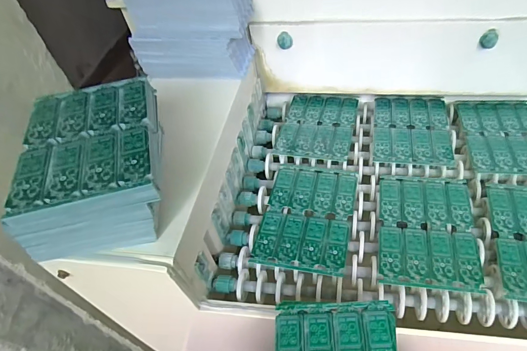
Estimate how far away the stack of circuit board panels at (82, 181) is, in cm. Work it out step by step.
Edge pixels: (80, 89), (80, 257)
Actual span ≈ 17.7 cm
Span in the image = 257 − 89 = 168 px
Focal length ≈ 350 px
Depth = focal length × actual span / span in the image = 350 × 17.7 / 168 = 36.9 cm
